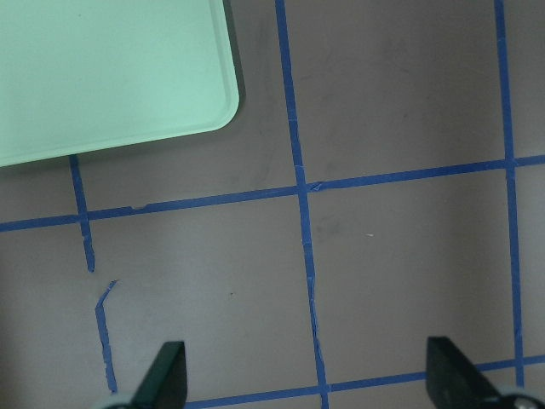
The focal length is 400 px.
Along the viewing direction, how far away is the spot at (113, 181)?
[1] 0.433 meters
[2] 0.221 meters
[1]
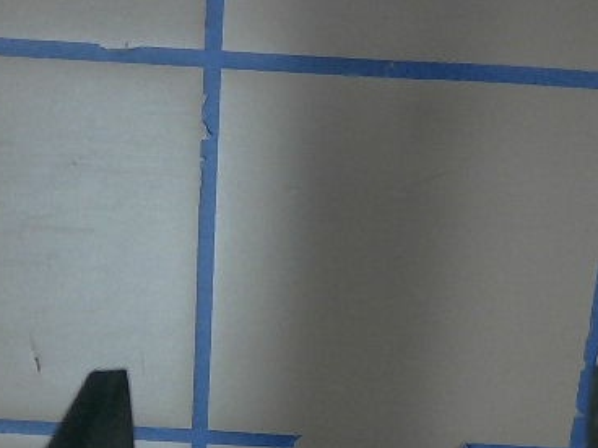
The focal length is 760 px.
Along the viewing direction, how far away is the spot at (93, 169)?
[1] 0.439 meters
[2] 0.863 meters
[1]
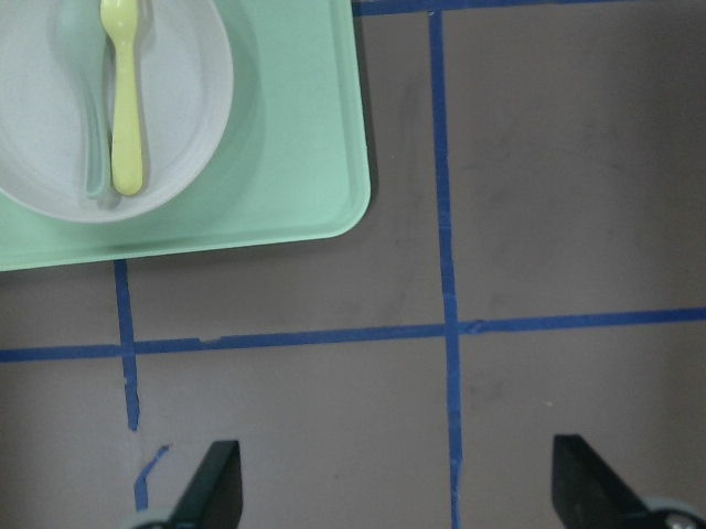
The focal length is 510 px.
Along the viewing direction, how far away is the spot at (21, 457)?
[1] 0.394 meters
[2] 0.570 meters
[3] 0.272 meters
[1]
